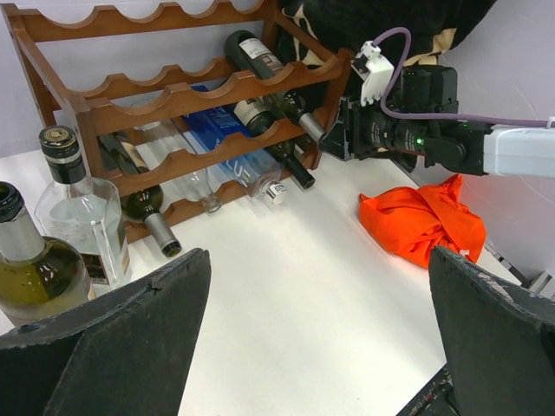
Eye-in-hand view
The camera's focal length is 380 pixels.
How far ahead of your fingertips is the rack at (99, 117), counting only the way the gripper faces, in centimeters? 25.5 cm
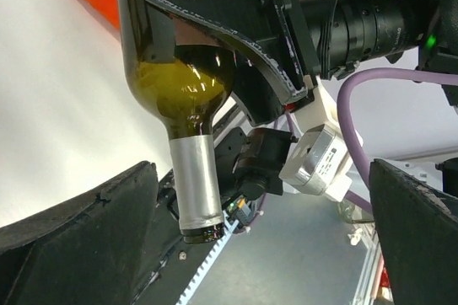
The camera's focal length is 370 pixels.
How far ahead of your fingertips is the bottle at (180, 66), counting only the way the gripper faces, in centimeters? 8.7 cm
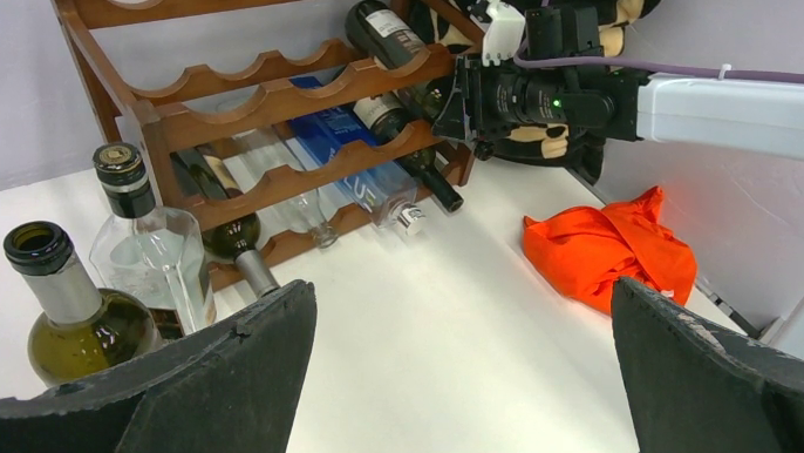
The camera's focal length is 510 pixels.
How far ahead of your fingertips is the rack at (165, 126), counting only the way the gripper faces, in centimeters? 24.7 cm
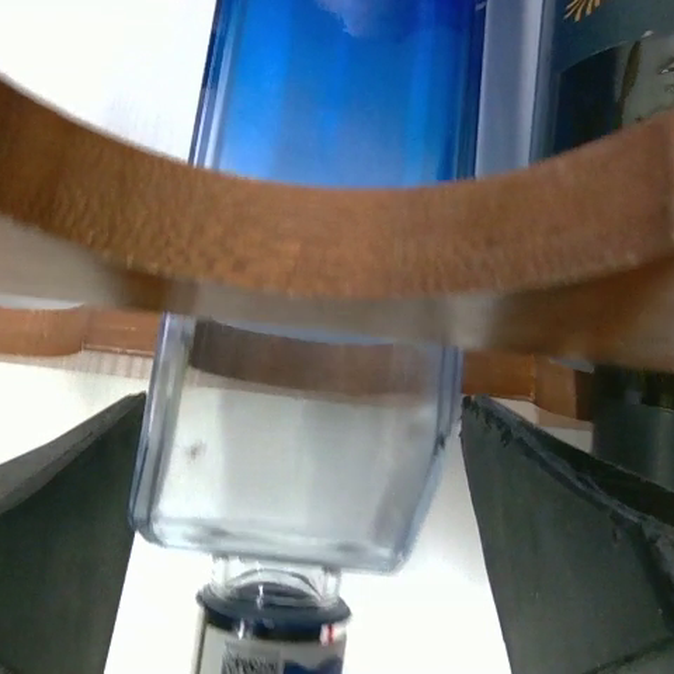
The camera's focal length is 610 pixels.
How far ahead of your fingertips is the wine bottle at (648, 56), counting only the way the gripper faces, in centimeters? 6.3 cm
